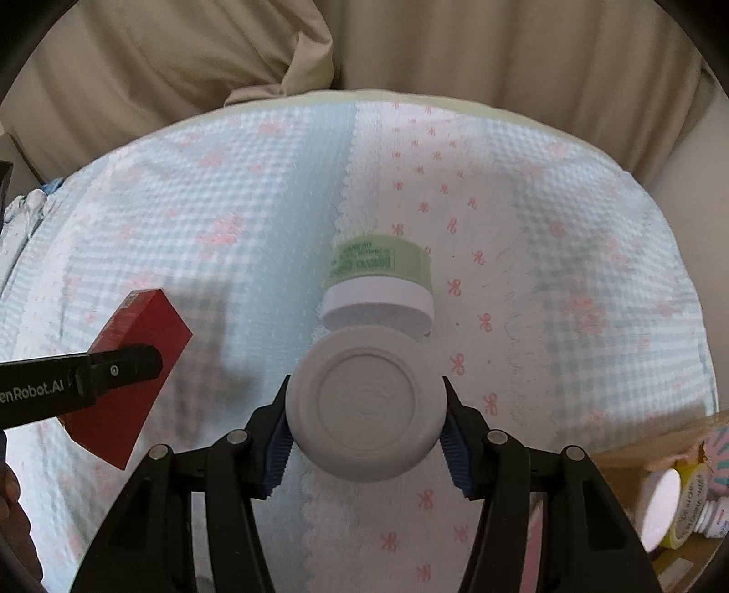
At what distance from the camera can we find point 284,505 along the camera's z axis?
0.145 metres

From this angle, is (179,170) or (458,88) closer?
(179,170)

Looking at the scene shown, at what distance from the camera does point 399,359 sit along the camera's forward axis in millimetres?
92

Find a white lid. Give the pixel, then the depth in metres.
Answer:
(380, 283), 0.142 metres

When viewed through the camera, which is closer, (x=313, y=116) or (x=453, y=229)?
(x=453, y=229)

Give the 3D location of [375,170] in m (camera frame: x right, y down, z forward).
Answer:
(0.011, -0.145, 0.264)

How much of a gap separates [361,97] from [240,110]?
21.0 centimetres

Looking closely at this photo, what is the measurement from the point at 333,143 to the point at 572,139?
17.89 inches

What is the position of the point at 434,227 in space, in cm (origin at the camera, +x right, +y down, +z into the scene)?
(6.1, -7.2, 23.0)

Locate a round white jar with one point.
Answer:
[366, 401]

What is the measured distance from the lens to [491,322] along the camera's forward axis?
192 millimetres

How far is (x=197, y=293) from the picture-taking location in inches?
8.24

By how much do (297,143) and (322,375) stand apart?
0.311 meters

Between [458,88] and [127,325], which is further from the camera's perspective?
[458,88]

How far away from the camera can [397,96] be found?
1.190 feet

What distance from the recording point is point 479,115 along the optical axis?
32.7 cm

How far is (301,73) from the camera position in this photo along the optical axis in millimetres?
350

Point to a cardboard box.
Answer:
[617, 473]

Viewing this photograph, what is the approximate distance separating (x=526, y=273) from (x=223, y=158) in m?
0.368

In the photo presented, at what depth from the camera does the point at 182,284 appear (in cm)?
21.3
